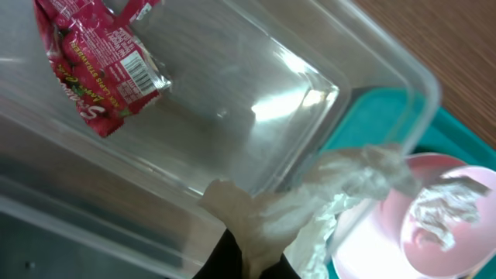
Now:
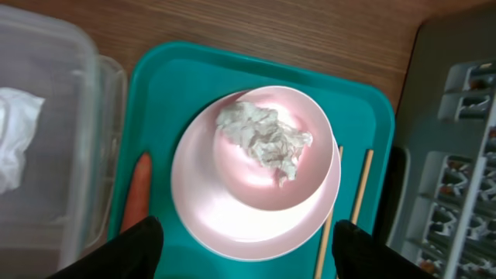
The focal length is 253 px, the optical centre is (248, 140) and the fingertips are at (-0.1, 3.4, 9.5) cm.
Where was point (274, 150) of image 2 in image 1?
[433, 214]
